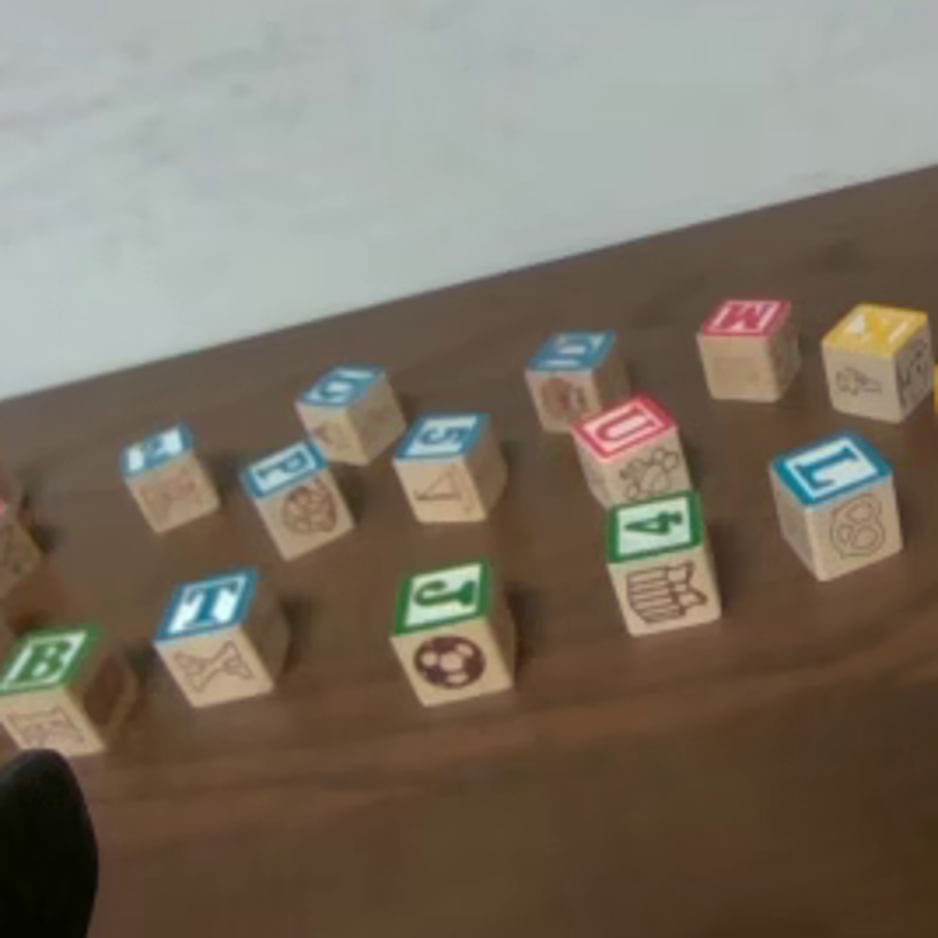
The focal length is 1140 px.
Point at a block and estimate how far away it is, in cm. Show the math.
Location: (831, 477)
Edge pixels: (816, 442), (858, 569)
Apparent span = sqrt((858 - 816)^2 + (569 - 442)^2) = 134 px
True span: about 4.2 cm
Distance = focal length * true span / apparent span = 1140 * 4.2 / 134 = 35.7 cm
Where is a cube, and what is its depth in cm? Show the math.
Location: (659, 533)
Edge pixels: (648, 503), (673, 627)
Apparent span = sqrt((673 - 648)^2 + (627 - 503)^2) = 126 px
True span: about 3.9 cm
Distance = focal length * true span / apparent span = 1140 * 3.9 / 126 = 35.3 cm
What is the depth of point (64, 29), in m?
0.538
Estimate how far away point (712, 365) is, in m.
0.454
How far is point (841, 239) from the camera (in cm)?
55.0
